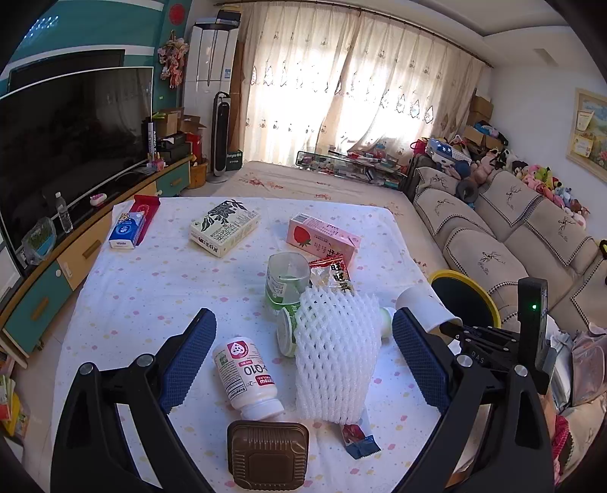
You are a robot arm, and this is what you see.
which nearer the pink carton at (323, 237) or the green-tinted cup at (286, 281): green-tinted cup
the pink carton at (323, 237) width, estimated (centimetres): 6
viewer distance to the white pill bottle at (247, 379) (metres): 0.18
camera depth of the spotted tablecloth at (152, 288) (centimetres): 29
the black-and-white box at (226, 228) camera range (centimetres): 38
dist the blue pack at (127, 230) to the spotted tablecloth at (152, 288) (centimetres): 14
